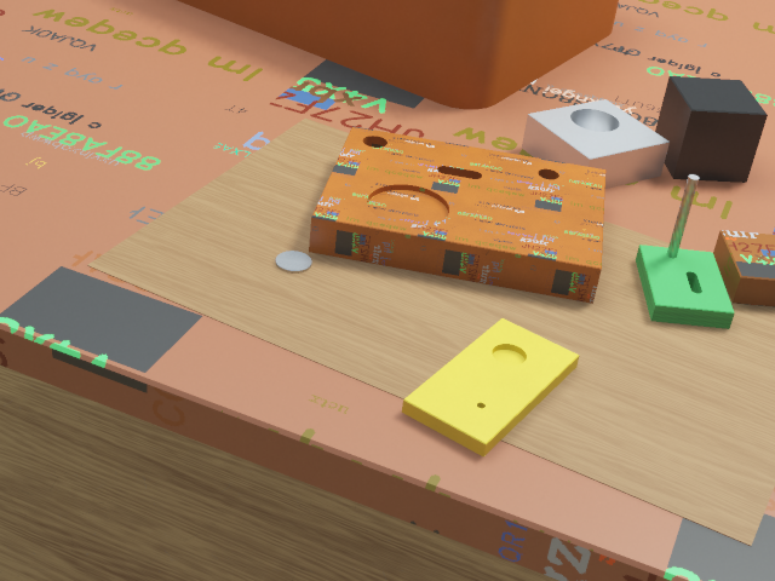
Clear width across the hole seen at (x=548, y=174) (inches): 0.5
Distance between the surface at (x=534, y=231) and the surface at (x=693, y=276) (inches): 4.0
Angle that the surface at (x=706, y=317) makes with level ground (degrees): 90
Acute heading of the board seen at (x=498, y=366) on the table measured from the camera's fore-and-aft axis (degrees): 32
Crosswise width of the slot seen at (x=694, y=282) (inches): 0.3
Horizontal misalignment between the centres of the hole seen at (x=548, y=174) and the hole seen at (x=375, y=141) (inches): 4.6
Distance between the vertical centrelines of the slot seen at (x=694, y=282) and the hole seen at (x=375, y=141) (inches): 8.9
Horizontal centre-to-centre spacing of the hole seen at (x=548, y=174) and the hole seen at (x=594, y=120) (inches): 3.7
